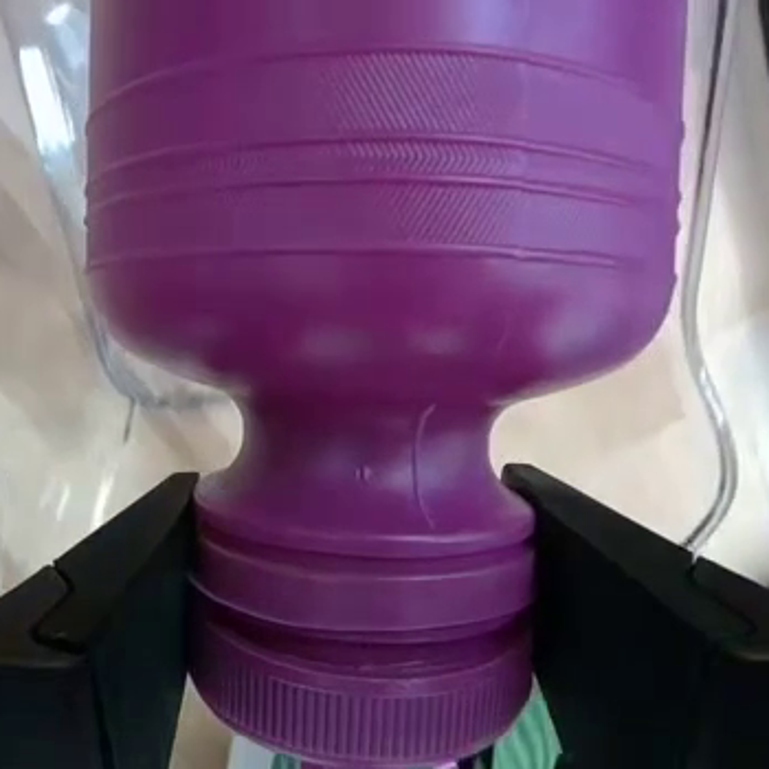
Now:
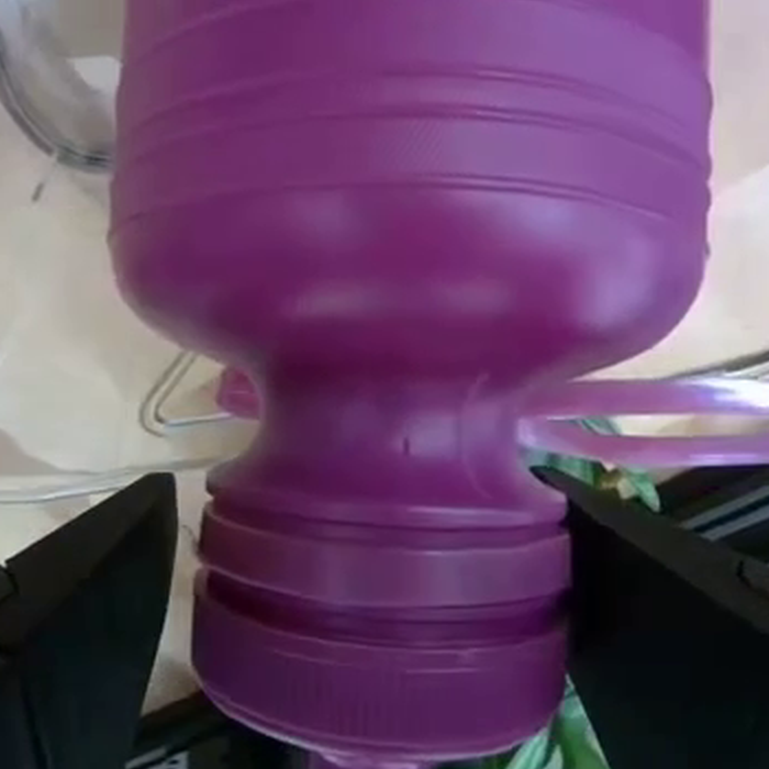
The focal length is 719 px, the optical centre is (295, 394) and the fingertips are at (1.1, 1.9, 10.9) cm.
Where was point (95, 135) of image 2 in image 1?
[171, 391]
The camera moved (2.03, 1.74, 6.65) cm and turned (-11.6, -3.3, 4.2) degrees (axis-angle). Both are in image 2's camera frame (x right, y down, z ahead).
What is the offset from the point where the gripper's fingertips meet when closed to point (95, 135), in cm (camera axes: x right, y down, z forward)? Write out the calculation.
In image 1: (171, 391)
Lens distortion: small
Without the rotation = (171, 391) rotated by (11.6, 3.3, -4.2) degrees = (206, 252)
Shift in y = 252 - 135 = 117 px
Pixels from centre = 252 - 394 = -142 px
Depth = (focal length * move down - pixels from centre * move ahead) / shift = (719 * 1.74 - (-142) * 6.65) / 117 = (1251.06 - (-944.3)) / 117 = 2195.36 / 117 = 18.8 cm
Right of the camera = (x - centre x) * depth / focal length = (95 - 295) * 18.8 / 719 = -5.2 cm
Down from the camera = (y - centre y) * depth / focal length = (135 - 394) * 18.8 / 719 = -6.8 cm
Offset = (right, down, depth) - fingertips = (-5.2, -6.8, 18.8) - (1.1, 1.9, 10.9) = (-6.3, -8.7, 7.9) cm
If I closed now, would that point be between the fingertips? no
